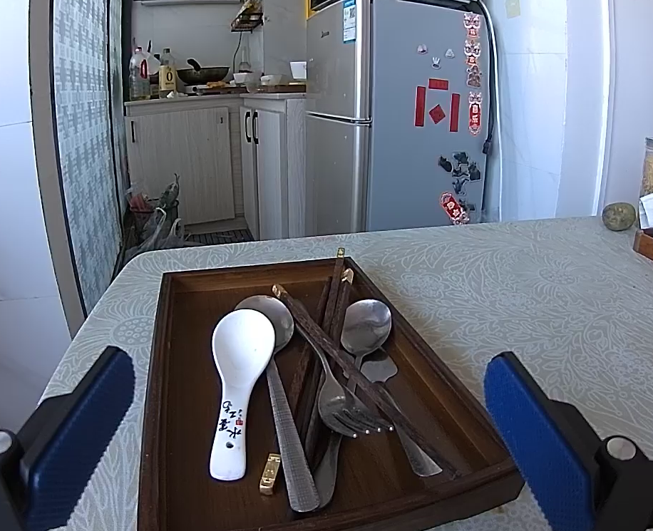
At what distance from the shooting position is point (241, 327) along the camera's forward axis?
0.293 meters

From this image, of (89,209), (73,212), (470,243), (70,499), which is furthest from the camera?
(89,209)

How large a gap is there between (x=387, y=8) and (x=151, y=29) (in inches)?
75.24

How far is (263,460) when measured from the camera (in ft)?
0.682

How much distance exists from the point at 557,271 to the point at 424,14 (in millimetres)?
762

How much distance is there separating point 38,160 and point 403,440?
66.1 centimetres

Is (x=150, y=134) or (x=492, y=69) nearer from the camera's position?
(x=492, y=69)

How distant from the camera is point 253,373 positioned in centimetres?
26.2

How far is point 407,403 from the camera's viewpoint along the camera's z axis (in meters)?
0.255

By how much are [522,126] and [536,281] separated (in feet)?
2.508

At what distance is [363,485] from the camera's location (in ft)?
0.651

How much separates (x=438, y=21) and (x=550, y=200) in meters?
0.523

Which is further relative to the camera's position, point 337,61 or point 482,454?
point 337,61

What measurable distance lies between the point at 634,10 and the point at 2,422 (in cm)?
184.5

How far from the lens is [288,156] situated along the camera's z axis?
4.533ft

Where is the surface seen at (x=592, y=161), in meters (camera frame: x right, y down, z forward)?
(0.695, -0.253, 0.962)

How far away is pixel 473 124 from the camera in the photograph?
3.502ft

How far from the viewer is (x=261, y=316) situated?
0.981 ft

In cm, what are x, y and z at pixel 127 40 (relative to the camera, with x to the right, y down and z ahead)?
(-116.5, -130.1, 212.9)

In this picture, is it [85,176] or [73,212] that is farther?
[85,176]

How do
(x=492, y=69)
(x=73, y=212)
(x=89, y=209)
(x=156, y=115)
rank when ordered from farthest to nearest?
(x=156, y=115) > (x=89, y=209) > (x=492, y=69) > (x=73, y=212)

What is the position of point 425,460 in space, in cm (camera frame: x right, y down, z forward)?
(5.1, 10.1, 20.6)

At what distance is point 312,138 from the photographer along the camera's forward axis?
1.264 meters
